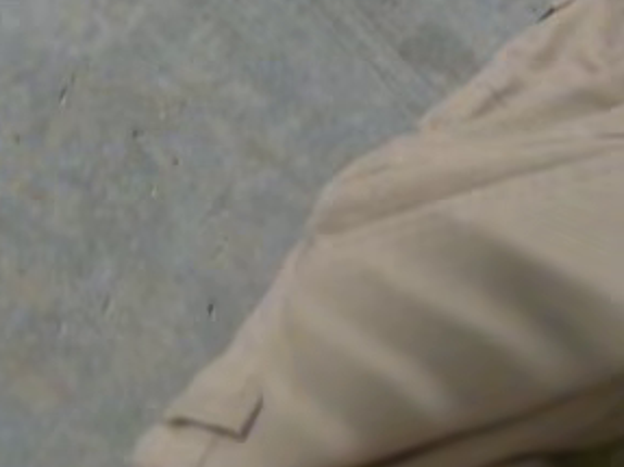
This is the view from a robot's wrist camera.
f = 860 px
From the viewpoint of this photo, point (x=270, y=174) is 22 in away.
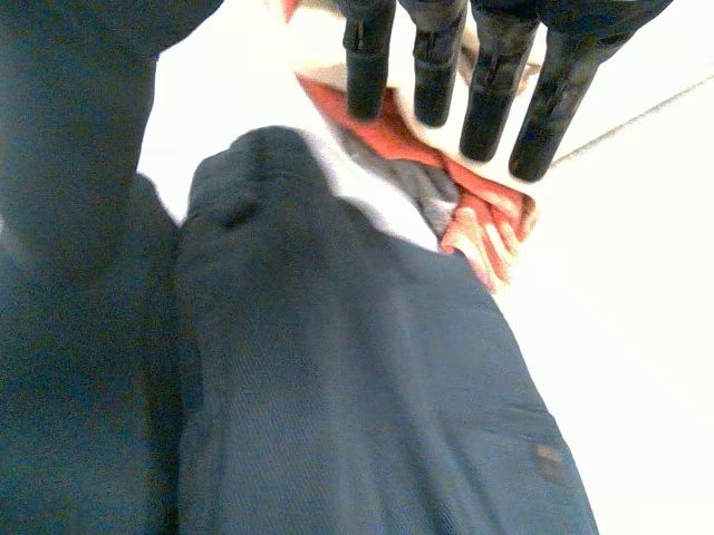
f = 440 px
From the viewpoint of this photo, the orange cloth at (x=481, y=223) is 18 in away.
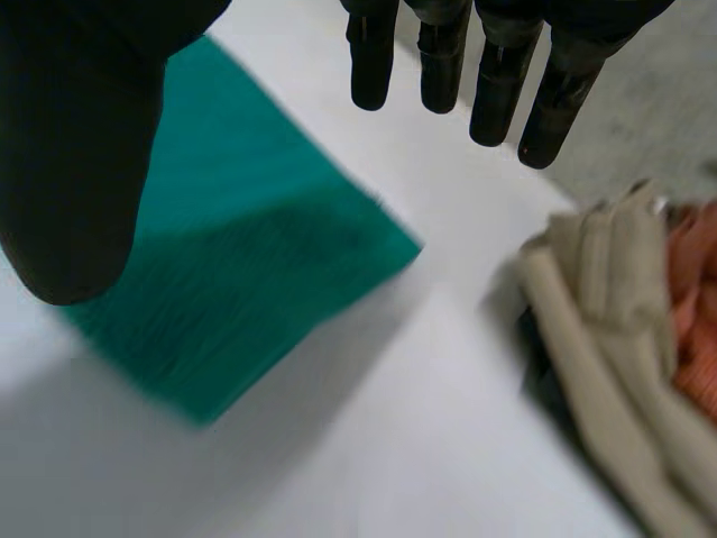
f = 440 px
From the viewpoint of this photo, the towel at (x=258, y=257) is 8 in away.
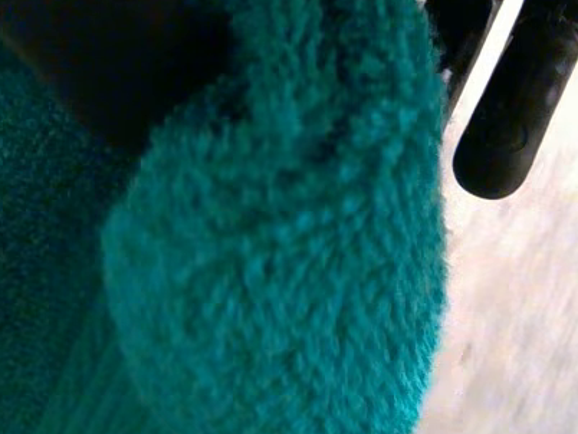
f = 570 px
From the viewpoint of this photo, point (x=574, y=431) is 19 in away.
